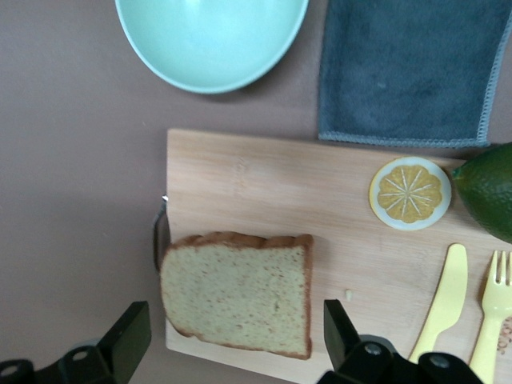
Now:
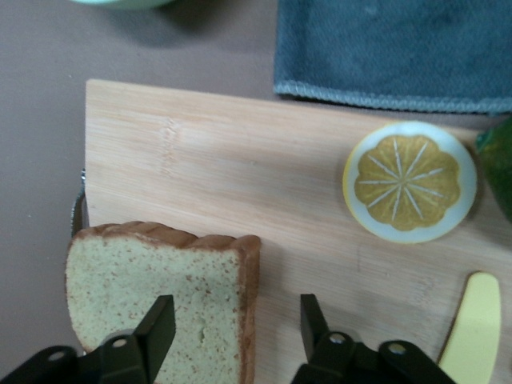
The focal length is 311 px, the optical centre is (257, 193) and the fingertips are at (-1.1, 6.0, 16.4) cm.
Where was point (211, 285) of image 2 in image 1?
[284, 271]
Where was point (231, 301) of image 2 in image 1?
[299, 280]
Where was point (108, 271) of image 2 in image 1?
[199, 271]
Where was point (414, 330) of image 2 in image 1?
[416, 283]
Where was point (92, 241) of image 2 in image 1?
[185, 250]
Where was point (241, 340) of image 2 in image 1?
[306, 305]
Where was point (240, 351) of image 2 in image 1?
[305, 312]
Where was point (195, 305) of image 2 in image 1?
[271, 286]
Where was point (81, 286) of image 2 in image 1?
[174, 284]
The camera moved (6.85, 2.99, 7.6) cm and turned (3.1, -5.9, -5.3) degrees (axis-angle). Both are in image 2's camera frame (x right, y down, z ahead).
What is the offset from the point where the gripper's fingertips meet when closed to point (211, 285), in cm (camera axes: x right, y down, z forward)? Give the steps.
Match in image 1: (284, 271)
Lens distortion: small
Corrected for the turn = (284, 271) rotated by (-3.1, 5.9, 5.3) degrees = (309, 294)
Shift in x = 309 − 211 = 98 px
Pixels from centre = 309 − 257 = 52 px
Depth = (focal length × move right − pixels from centre × move ahead) / shift = (311 × 6.85 − 52 × 7.6) / 98 = (2130.35 − 395.2) / 98 = 1735.15 / 98 = 17.7 cm
Right of the camera = (x − centre x) × depth / focal length = (211 − 257) × 17.7 / 311 = -2.6 cm
Down from the camera = (y − centre y) × depth / focal length = (285 − 193) × 17.7 / 311 = 5.2 cm
From the fingertips = (right, down, depth) − fingertips = (-2.6, 5.2, 17.7) − (-1.1, 6.0, 16.4) = (-1.5, -0.8, 1.3) cm
Between the fingers? no
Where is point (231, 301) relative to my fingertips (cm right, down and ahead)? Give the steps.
Match in image 1: (299, 280)
Lens distortion: small
Corrected for the turn = (299, 280) rotated by (-3.1, 5.9, 5.3) degrees = (324, 305)
Shift in x = 324 − 231 = 93 px
Pixels from centre = 324 − 257 = 67 px
Depth = (focal length × move right − pixels from centre × move ahead) / shift = (311 × 6.85 − 67 × 7.6) / 93 = (2130.35 − 509.2) / 93 = 1621.15 / 93 = 17.4 cm
Right of the camera = (x − centre x) × depth / focal length = (231 − 257) × 17.4 / 311 = -1.5 cm
Down from the camera = (y − centre y) × depth / focal length = (301 − 193) × 17.4 / 311 = 6.0 cm
From the fingertips = (right, down, depth) − fingertips = (-1.5, 6.0, 17.4) − (-1.1, 6.0, 16.4) = (-0.4, 0.0, 1.0) cm
Between the fingers? maybe
